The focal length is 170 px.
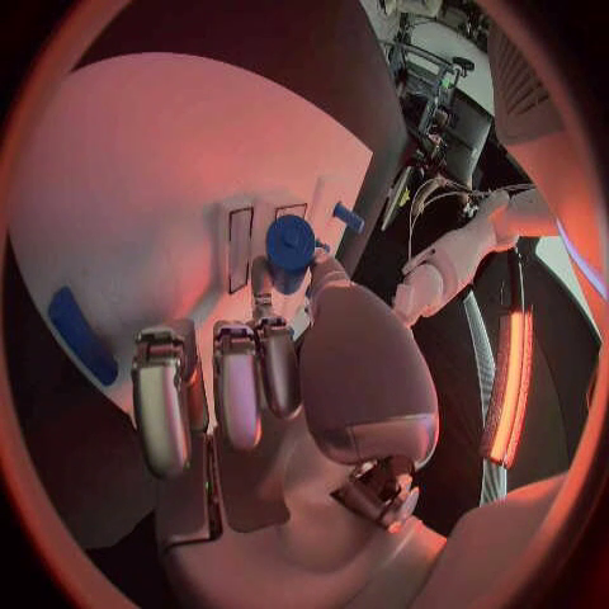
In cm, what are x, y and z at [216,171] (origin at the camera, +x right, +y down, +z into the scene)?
(-4.8, -5.9, 8.0)

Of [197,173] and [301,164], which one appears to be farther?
[301,164]

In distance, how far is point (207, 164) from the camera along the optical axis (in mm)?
73

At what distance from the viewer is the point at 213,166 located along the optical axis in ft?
0.25

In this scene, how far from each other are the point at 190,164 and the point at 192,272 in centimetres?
5.4

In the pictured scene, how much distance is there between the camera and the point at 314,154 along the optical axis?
0.448 ft

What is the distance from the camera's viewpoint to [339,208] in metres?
0.22

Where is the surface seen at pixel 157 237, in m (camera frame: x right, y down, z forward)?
(-0.075, -0.027, 0.069)

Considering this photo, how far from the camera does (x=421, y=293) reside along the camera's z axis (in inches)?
11.92

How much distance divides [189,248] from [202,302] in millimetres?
40

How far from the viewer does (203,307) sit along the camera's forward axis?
12.3 cm

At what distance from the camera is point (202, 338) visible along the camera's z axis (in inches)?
5.34

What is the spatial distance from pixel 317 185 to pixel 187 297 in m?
0.15

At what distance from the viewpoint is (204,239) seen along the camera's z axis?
0.315ft

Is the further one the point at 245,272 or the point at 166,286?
the point at 245,272

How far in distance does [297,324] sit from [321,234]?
0.629 feet

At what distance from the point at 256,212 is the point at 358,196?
0.26m

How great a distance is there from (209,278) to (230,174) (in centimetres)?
6.0

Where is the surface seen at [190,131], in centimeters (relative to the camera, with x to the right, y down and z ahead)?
(-5.3, -6.6, 5.6)

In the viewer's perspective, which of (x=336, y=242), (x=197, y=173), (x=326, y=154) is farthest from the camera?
(x=336, y=242)

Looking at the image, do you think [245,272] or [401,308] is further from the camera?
[401,308]

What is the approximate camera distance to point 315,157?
0.14m

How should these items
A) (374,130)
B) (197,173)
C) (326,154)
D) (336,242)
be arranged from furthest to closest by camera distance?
1. (336,242)
2. (374,130)
3. (326,154)
4. (197,173)
